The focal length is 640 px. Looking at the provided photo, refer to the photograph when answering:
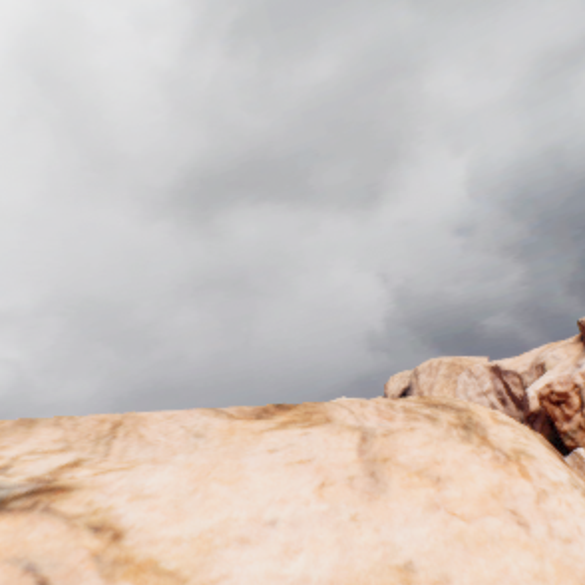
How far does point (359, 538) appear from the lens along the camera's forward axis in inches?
216

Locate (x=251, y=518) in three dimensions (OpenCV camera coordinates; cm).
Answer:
(-33, 198, 550)

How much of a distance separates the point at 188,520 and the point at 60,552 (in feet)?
3.21

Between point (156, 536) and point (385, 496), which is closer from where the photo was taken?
point (156, 536)

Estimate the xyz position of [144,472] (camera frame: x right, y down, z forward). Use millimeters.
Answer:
(-1307, 1651, 5839)

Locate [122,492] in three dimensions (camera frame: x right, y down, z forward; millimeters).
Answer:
(-1426, 1735, 5546)

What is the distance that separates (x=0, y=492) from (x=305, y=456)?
108 inches

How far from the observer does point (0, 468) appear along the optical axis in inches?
222

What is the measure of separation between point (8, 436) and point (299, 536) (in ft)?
9.53

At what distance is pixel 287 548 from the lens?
5237 millimetres

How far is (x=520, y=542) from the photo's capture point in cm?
580

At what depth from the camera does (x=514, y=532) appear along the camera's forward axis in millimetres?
5921

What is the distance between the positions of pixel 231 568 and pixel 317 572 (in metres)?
0.68

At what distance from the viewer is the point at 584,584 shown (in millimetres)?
5406

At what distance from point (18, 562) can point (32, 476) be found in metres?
0.88

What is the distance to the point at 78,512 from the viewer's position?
5250 mm

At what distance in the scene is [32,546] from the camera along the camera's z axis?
4950 mm

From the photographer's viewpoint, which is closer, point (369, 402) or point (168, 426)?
point (168, 426)

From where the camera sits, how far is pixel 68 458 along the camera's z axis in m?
5.92

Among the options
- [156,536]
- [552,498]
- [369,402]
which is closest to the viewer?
[156,536]

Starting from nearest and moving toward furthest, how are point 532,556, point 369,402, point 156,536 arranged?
1. point 156,536
2. point 532,556
3. point 369,402

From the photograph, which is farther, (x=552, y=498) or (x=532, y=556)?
(x=552, y=498)

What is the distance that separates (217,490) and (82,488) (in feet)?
3.73
